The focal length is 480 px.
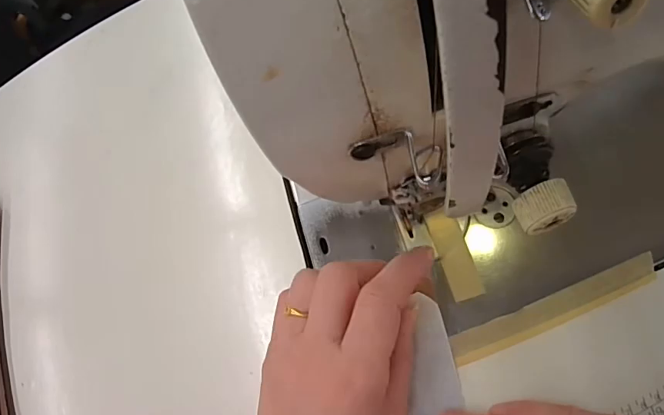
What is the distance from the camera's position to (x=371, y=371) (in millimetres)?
191

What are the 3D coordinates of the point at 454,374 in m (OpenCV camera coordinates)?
(0.066, 0.092, 0.242)

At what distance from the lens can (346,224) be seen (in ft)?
0.96

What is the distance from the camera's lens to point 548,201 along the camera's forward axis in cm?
13.5

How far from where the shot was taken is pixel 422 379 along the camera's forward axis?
245 mm

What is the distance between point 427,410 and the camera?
236mm

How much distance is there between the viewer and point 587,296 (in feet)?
0.79

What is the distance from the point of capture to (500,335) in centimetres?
24.5

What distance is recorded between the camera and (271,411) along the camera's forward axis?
0.692ft

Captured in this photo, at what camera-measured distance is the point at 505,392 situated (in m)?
0.23

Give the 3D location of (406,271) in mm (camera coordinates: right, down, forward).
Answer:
(34, 29, 216)
